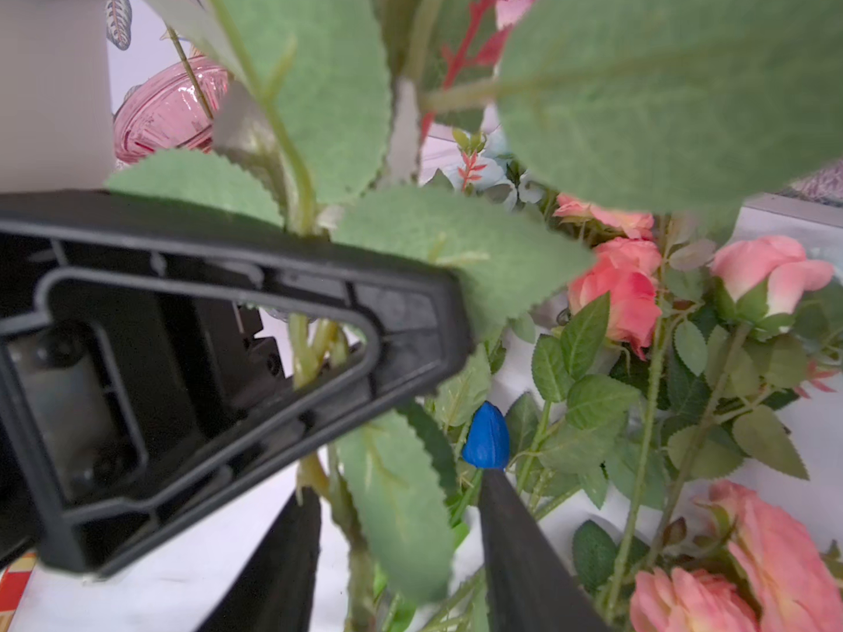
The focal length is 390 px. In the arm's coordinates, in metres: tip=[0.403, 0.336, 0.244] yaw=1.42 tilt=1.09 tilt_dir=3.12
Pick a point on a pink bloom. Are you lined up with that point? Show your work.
Pink bloom: at (687, 609)
Spot straight below the gripper: (399, 503)
Gap right in the image: about 0.107 m
Gap up in the image: about -0.023 m
Image right, in the arm's axes = (cos(yaw), sin(yaw)) = (cos(1.42), sin(1.42)) = (0.150, 0.989)
Image up, in the arm's axes = (-sin(yaw), cos(yaw)) = (-0.989, 0.150)
Move = gap right * image right + gap up * image up = 0.107 * (0.150, 0.989) + (-0.023) * (-0.989, 0.150) = (0.039, 0.102) m
Target = tip + move = (0.403, 0.336) + (0.039, 0.102) = (0.442, 0.438) m
Distance to move = sqrt(0.039^2 + 0.102^2) = 0.109 m
Lined up (within 0.02 m)? 0.109 >= 0.02, so no
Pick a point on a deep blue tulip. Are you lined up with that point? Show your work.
Deep blue tulip: at (485, 453)
Spot straight below the gripper: (399, 503)
Gap right in the image: about 0.016 m
Gap up in the image: about 0.052 m
Image right, in the arm's axes = (cos(yaw), sin(yaw)) = (cos(1.42), sin(1.42)) = (0.150, 0.989)
Image up, in the arm's axes = (-sin(yaw), cos(yaw)) = (-0.989, 0.150)
Move = gap right * image right + gap up * image up = 0.016 * (0.150, 0.989) + 0.052 * (-0.989, 0.150) = (-0.049, 0.024) m
Target = tip + move = (0.403, 0.336) + (-0.049, 0.024) = (0.354, 0.360) m
Distance to move = sqrt((-0.049)^2 + 0.024^2) = 0.055 m
Lined up (within 0.02 m)? 0.055 >= 0.02, so no
